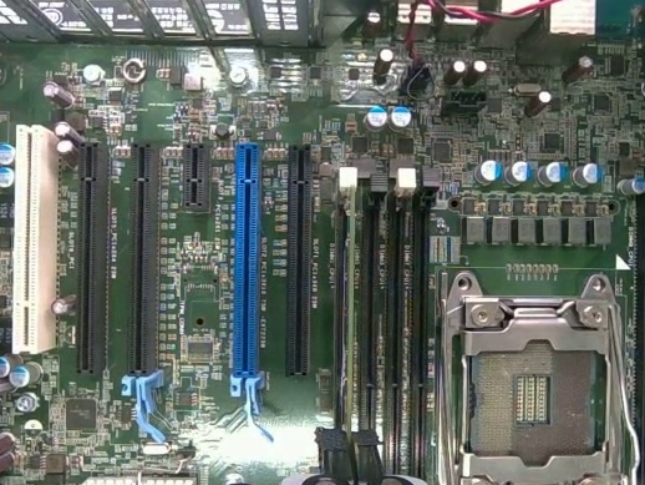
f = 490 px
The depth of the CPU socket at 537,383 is 0.20 meters.
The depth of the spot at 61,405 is 0.19 meters.
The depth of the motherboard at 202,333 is 0.20 meters.
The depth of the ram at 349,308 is 0.19 meters.
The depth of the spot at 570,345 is 0.19 meters.
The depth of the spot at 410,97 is 0.20 meters.
